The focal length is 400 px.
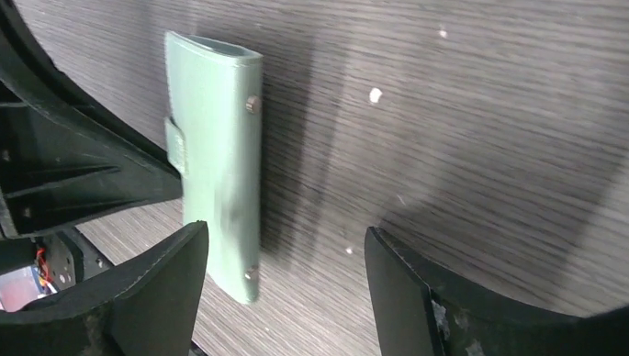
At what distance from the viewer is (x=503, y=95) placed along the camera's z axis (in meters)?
0.117

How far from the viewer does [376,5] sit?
0.439 ft

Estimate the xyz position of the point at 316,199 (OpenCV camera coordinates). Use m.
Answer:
(0.000, 0.009, 0.167)

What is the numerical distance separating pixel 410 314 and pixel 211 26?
0.153 metres

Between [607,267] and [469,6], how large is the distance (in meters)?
0.081

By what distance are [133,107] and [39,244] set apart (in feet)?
0.803

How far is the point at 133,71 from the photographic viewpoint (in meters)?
0.231

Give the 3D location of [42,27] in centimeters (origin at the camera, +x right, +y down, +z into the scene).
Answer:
(-21.2, -11.7, 29.8)

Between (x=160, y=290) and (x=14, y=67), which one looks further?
(x=14, y=67)

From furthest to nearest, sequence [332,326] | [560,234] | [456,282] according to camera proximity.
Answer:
1. [332,326]
2. [560,234]
3. [456,282]

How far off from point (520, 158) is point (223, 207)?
4.13 inches

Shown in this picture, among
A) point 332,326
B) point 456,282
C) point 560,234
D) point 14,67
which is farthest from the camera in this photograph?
point 332,326

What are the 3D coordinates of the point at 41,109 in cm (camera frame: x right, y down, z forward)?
(-10.6, -2.7, 14.8)

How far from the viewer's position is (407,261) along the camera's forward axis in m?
0.105

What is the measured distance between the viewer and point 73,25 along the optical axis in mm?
267

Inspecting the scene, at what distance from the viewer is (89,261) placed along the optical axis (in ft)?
1.122

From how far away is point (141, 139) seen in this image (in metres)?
0.199

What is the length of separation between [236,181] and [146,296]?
68mm

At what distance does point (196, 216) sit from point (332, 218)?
0.068 meters

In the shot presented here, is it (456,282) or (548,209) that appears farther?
(548,209)

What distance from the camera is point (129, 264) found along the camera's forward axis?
100 millimetres

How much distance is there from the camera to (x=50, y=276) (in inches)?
15.97

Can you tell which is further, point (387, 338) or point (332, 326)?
point (332, 326)
